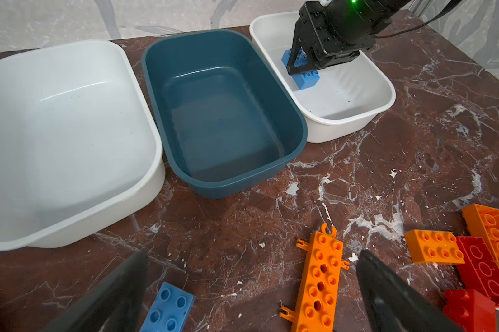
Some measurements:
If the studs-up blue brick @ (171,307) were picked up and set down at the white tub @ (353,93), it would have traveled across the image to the right.
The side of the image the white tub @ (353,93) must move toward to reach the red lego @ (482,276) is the right.
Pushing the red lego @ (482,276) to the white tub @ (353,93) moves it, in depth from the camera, farther
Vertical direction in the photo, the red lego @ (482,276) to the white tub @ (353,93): up.
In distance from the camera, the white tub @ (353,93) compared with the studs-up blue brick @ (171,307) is farther.
